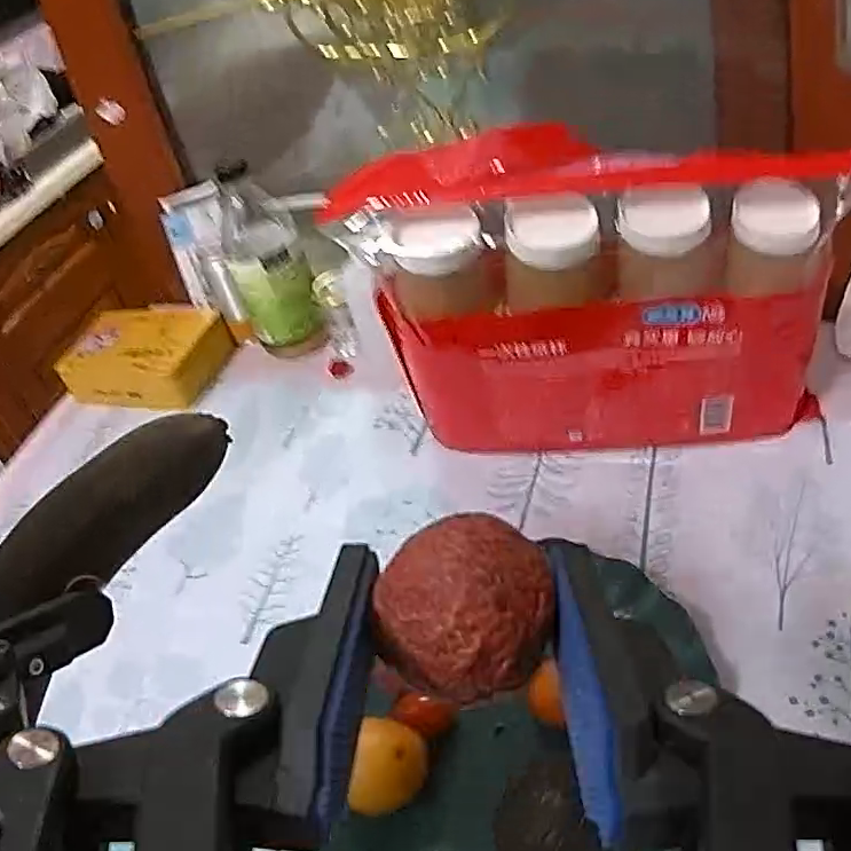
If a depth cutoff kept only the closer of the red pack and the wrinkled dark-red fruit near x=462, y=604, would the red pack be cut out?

yes

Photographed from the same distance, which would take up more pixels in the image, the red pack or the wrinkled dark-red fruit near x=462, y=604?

the red pack

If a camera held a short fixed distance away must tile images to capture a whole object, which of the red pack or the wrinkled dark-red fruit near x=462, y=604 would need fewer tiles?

the wrinkled dark-red fruit

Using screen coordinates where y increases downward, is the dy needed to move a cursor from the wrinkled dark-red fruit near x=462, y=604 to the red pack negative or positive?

negative

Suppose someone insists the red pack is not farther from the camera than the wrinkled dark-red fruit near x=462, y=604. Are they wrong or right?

wrong

